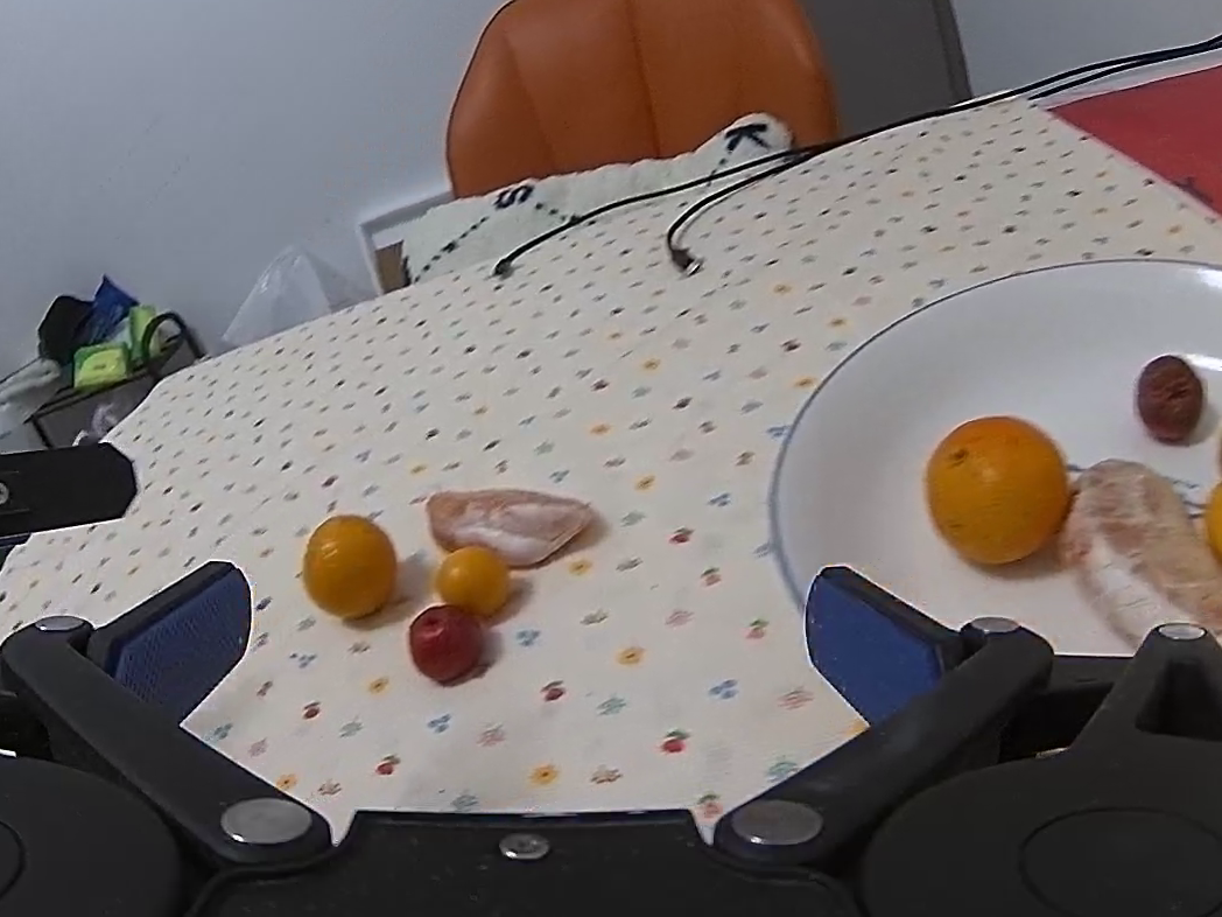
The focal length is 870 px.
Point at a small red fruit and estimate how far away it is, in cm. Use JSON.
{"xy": [443, 637], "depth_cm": 26.4}
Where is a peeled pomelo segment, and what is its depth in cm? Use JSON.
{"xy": [521, 526], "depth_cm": 30.3}
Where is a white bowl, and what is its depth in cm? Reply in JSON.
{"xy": [1053, 347], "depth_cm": 26.1}
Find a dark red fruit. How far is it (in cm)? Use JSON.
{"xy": [1170, 394], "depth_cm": 21.4}
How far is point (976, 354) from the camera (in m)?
0.271
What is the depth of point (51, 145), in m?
1.798
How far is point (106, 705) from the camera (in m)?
0.070
